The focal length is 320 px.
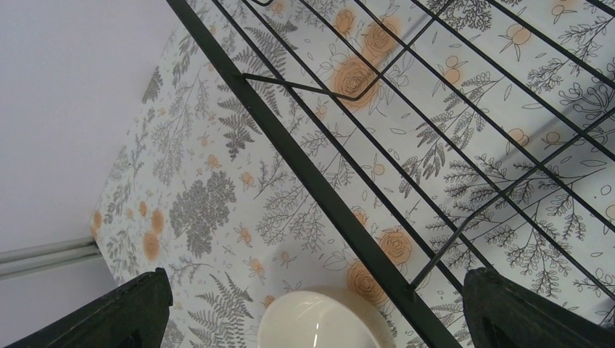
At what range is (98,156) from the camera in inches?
18.37

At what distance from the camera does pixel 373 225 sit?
0.874 feet

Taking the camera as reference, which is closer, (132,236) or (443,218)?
(443,218)

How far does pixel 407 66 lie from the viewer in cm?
24.8

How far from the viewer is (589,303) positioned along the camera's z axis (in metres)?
0.193

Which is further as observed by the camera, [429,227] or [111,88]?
[111,88]

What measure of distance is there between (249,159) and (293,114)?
2.83 inches

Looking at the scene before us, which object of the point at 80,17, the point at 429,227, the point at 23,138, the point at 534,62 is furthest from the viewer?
the point at 23,138

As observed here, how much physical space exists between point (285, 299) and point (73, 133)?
0.373 metres

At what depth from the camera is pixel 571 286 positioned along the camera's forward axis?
0.197 meters

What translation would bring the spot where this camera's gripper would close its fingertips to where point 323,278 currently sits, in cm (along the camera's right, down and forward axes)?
(1.2, 6.4, 20.0)

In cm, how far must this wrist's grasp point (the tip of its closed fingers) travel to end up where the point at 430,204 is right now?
17.0

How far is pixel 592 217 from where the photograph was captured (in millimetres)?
191

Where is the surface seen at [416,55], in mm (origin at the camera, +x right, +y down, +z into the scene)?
(83, -91, 241)

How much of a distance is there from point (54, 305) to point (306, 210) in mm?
457

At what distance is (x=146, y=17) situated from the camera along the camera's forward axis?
0.374 m

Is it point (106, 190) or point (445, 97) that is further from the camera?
point (106, 190)

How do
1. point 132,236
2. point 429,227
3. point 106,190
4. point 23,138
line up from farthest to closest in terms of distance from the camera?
point 106,190 → point 132,236 → point 23,138 → point 429,227

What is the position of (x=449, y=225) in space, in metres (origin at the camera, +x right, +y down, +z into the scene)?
(0.104, 0.039, 0.231)

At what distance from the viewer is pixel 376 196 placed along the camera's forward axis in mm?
264

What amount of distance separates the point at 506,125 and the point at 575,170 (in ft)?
0.158

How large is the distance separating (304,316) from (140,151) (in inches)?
13.37

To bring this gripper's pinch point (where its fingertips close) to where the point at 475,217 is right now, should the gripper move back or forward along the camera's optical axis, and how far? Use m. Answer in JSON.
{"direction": "forward", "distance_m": 0.130}

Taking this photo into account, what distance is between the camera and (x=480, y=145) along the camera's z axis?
0.729 ft

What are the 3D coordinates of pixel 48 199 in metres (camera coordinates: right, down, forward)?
(-0.385, 0.039, 0.459)

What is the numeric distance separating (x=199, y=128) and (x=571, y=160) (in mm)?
355

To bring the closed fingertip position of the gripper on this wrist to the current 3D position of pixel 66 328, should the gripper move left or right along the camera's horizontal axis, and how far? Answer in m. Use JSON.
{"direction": "left", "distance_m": 0.049}
